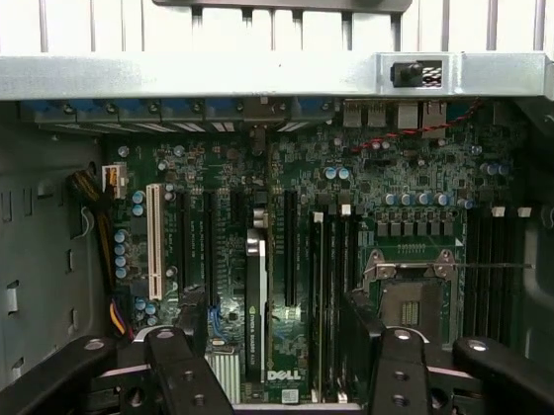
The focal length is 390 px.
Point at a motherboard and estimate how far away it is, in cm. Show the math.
Position in the image: (282, 219)
Edges: (116, 276), (469, 237)
Span in pixels = √((469 - 116)² + (276 - 237)²) = 355 px
Actual span ≈ 27.6 cm
Distance = focal length · actual span / span in pixels = 390 · 27.6 / 355 = 30.3 cm
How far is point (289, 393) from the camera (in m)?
0.310
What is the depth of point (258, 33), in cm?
30.9
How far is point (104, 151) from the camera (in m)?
0.294
